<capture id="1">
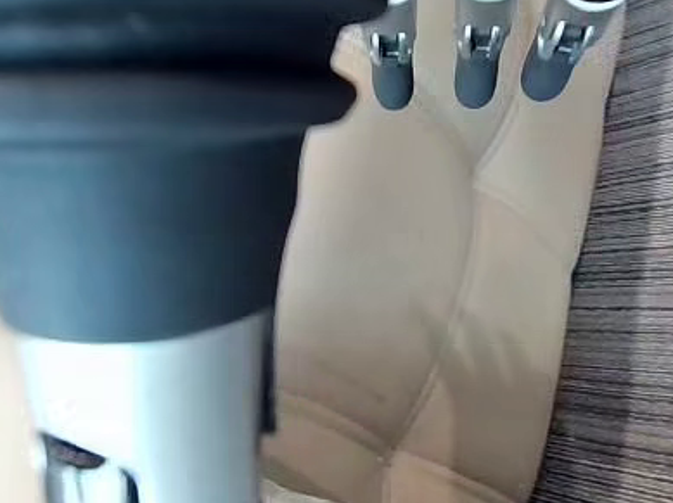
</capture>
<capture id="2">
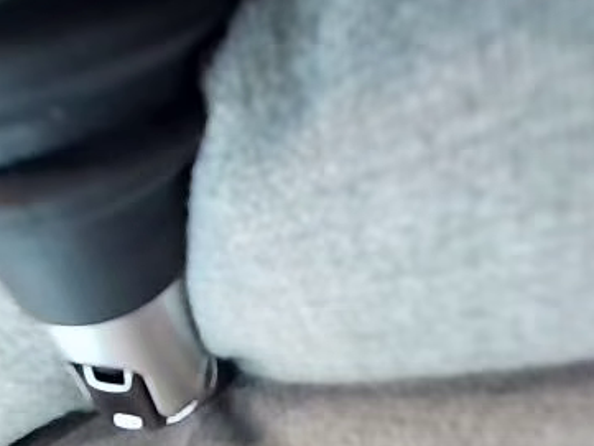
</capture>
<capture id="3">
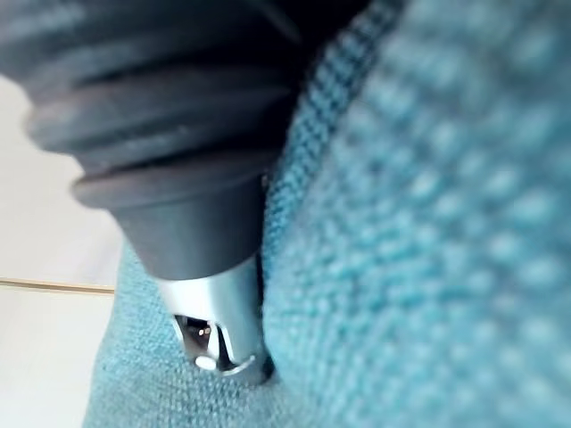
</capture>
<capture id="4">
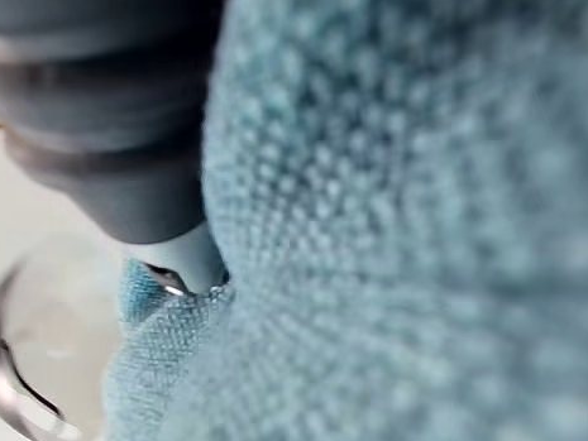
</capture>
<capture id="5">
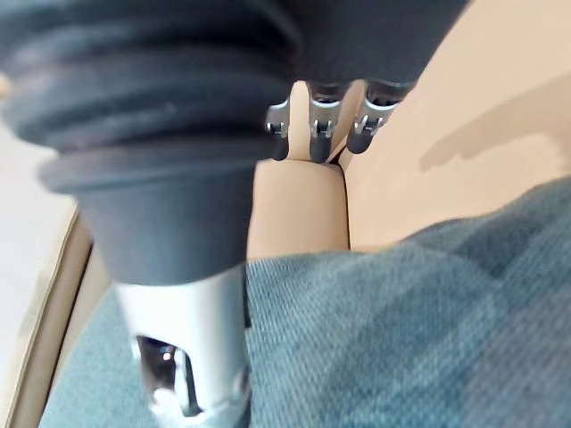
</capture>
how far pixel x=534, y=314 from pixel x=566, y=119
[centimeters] A straight line from pixel x=534, y=314 to pixel x=566, y=119 would be 10.9 centimetres long.
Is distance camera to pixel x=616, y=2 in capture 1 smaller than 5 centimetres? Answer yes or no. no
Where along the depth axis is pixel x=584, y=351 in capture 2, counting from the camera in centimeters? Relative to the camera, pixel x=584, y=351 in capture 2 sits at a depth of 6.7 centimetres.
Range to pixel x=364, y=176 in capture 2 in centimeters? From the lens, pixel x=364, y=176 in capture 2 is about 6.7 centimetres away.
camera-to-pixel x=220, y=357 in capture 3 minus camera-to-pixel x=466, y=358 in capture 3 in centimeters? Behind pixel x=466, y=358 in capture 3, at a greater camera distance, sits pixel x=220, y=357 in capture 3, by 3.8 centimetres.
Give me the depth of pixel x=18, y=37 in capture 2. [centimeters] From the lens, pixel x=18, y=37 in capture 2 is about 5.5 centimetres away.
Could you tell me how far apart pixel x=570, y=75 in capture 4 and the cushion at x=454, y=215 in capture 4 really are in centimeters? The Euclidean distance from pixel x=570, y=75 in capture 4 to the cushion at x=454, y=215 in capture 4 measures 2.6 centimetres.
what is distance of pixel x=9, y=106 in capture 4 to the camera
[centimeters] The depth of pixel x=9, y=106 in capture 4 is 6.9 centimetres.
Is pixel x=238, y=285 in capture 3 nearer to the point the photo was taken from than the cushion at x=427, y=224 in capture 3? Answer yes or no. no
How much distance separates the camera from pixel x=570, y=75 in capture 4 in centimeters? The estimated depth of pixel x=570, y=75 in capture 4 from the camera is 4.6 centimetres.
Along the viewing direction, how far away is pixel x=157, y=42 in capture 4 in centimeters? From the look of it, pixel x=157, y=42 in capture 4 is 6.5 centimetres from the camera.
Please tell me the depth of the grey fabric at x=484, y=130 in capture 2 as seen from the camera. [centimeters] The camera sees the grey fabric at x=484, y=130 in capture 2 at a depth of 6.1 centimetres.
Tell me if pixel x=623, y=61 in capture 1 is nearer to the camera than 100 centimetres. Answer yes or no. yes
